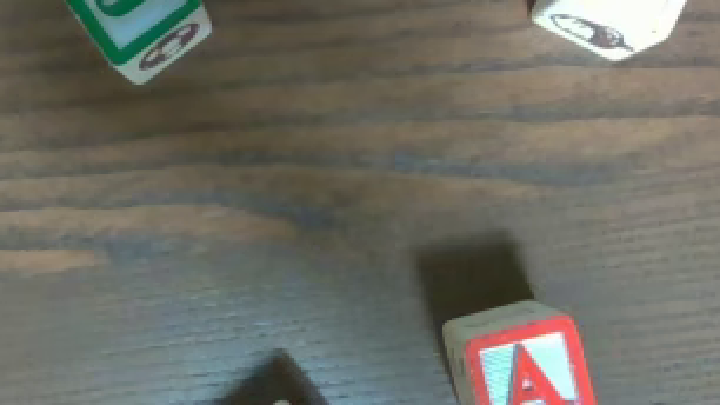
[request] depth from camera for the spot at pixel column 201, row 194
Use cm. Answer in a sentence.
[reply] The camera is 23.0 cm from the spot at pixel column 201, row 194.
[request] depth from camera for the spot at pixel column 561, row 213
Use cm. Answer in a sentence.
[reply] The camera is 24.1 cm from the spot at pixel column 561, row 213.
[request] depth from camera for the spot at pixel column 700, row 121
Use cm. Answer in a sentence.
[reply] The camera is 24.5 cm from the spot at pixel column 700, row 121.
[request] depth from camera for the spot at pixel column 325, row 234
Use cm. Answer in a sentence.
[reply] The camera is 23.4 cm from the spot at pixel column 325, row 234.
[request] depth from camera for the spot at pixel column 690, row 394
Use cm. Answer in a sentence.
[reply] The camera is 24.5 cm from the spot at pixel column 690, row 394.
